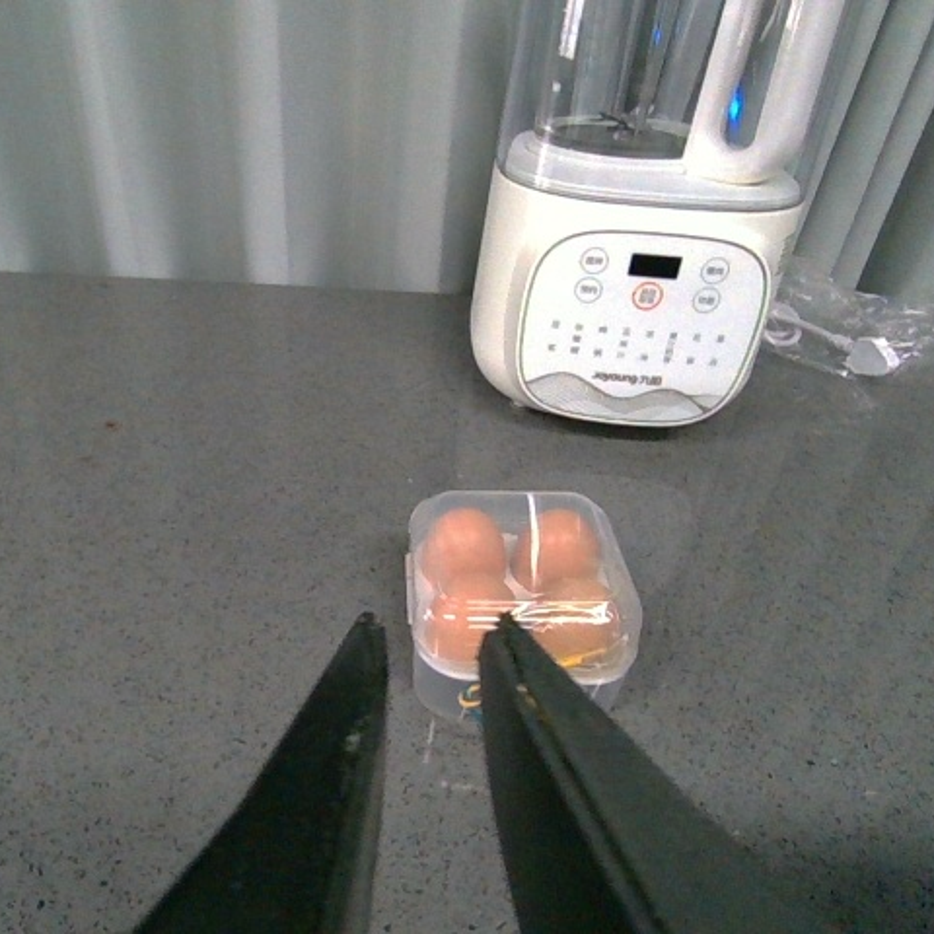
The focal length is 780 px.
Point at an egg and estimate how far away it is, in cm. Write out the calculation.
Location: (557, 545)
Opposite edges: (513, 559), (595, 537)
Size in pixels = √((595 - 513)² + (559 - 537)²) = 85 px
Real size ≈ 4.0 cm
Distance = focal length · real size / size in pixels = 780 · 4.0 / 85 = 36.7 cm
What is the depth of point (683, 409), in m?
0.534
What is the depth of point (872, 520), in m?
0.490
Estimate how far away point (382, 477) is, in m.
0.509
